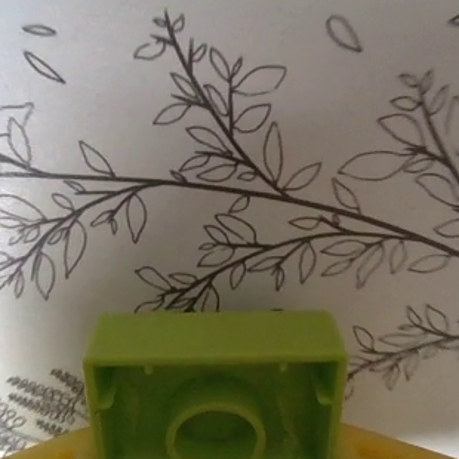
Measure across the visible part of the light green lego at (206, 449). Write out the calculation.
True span ≈ 3.1 cm
Opposite edges: (98, 449), (333, 449)
Span in pixels = 333 − 98 = 235 px
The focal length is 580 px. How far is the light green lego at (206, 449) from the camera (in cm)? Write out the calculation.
Distance from the camera = focal length × true span / span in pixels = 580 × 3.1 / 235 = 7.7 cm
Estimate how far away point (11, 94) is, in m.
0.07
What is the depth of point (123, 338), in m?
0.07
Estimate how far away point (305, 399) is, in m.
0.08
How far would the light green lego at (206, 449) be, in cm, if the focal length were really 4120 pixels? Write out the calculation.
Distance from the camera = focal length × true span / span in pixels = 4120 × 3.1 / 235 = 54.3 cm
